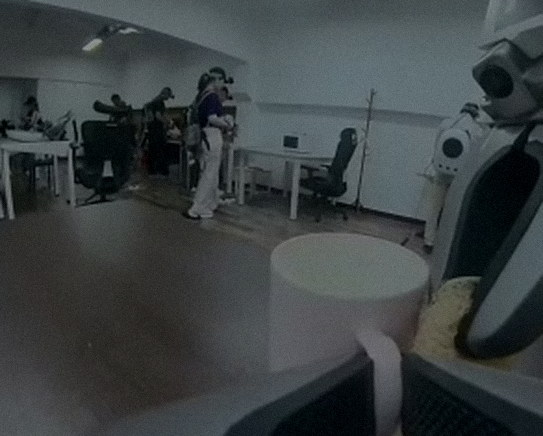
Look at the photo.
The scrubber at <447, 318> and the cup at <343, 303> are 0.04 metres apart.
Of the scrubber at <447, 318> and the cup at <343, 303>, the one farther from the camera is the cup.
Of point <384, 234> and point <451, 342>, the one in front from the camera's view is point <451, 342>.
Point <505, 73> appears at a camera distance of 0.08 metres.
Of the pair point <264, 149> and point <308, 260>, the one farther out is point <264, 149>.
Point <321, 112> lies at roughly 3.79 metres from the camera.
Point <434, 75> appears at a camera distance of 2.70 metres.
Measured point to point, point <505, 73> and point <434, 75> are 3.56 metres apart.
